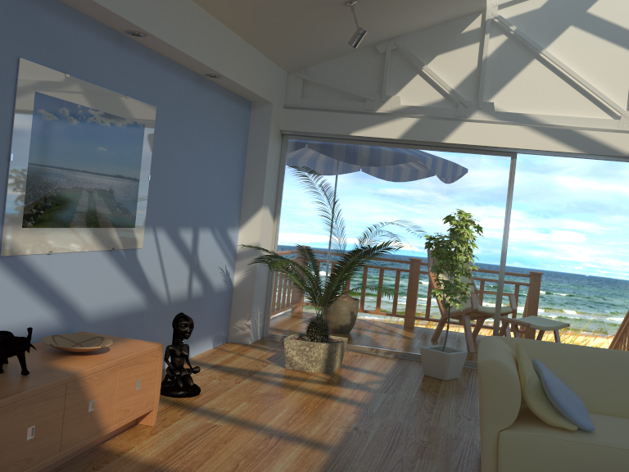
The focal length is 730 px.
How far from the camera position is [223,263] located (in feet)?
20.9

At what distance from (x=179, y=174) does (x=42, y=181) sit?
1640mm

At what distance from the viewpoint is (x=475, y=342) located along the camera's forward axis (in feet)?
21.6

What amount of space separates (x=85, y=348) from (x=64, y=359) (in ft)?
0.35

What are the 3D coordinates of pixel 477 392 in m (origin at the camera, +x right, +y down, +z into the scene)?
(1.26, 1.21, 5.59)

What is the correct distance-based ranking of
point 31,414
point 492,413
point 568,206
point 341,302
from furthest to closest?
point 568,206 → point 341,302 → point 492,413 → point 31,414

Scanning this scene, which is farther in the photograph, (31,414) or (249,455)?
(249,455)

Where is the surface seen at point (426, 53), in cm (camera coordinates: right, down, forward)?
(103, -168, 664)

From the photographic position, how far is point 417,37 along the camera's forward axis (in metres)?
6.65

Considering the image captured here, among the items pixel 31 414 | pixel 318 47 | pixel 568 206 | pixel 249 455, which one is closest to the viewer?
pixel 31 414

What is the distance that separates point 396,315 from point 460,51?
249 cm

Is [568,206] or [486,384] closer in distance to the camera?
[486,384]

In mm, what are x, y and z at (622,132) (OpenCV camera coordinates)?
(2691, -904, 6236)

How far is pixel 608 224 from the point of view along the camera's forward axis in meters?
12.4

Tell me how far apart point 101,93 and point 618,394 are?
3.32m

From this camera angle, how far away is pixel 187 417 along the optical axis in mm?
4279

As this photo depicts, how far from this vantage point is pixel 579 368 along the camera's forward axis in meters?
4.00

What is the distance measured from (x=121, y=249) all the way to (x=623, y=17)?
184 inches

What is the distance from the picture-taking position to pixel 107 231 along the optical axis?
14.4ft

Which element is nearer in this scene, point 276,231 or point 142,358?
point 142,358

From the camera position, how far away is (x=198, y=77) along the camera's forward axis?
17.8 ft

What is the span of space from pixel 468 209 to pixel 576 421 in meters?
3.37

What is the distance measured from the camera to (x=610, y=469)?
3.31 metres
